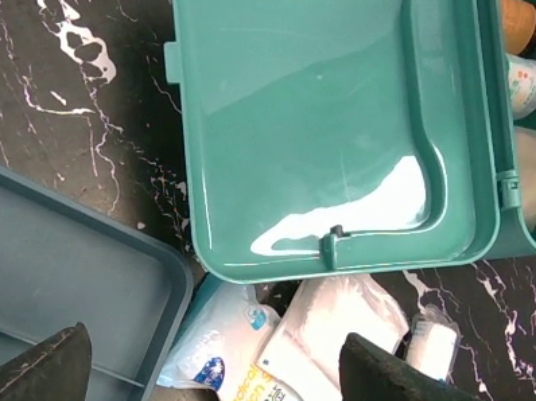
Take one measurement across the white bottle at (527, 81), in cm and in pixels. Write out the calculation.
Physical span ≈ 3.9 cm
Opposite edges: (527, 60), (529, 114)
Span in the image = sqrt((529 - 527)^2 + (114 - 60)^2) = 54 px
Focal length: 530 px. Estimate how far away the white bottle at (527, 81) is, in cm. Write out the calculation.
Distance from the camera = focal length * physical span / span in the image = 530 * 3.9 / 54 = 38.3 cm
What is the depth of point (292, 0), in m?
0.280
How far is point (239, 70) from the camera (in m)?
0.274
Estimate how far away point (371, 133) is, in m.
0.281
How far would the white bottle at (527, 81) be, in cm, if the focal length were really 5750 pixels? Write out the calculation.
Distance from the camera = focal length * physical span / span in the image = 5750 * 3.9 / 54 = 415.3 cm
